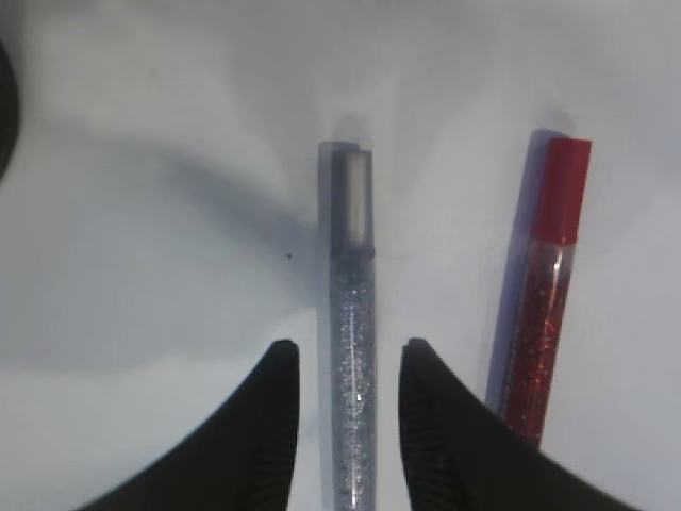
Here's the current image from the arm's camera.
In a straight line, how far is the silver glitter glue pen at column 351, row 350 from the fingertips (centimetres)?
About 4.4 centimetres
